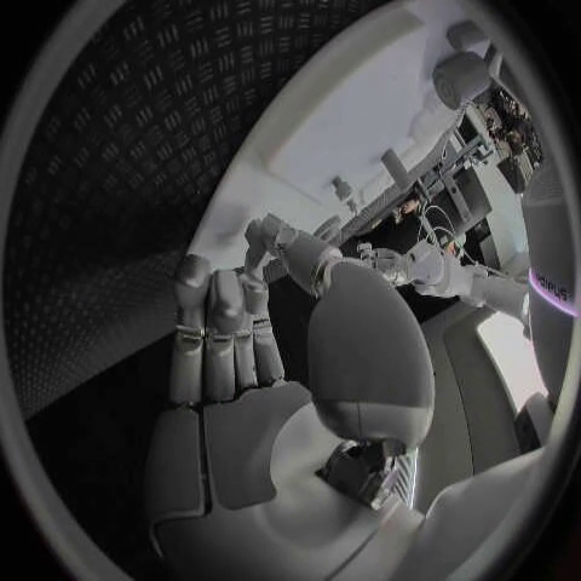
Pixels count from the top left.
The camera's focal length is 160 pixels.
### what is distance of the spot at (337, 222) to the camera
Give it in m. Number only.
0.268

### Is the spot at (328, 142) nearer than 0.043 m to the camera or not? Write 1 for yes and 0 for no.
0

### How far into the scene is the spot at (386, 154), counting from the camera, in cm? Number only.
12.4

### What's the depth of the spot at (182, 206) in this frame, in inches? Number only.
3.2

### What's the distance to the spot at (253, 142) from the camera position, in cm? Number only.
6.9

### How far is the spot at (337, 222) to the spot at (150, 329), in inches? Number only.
12.4

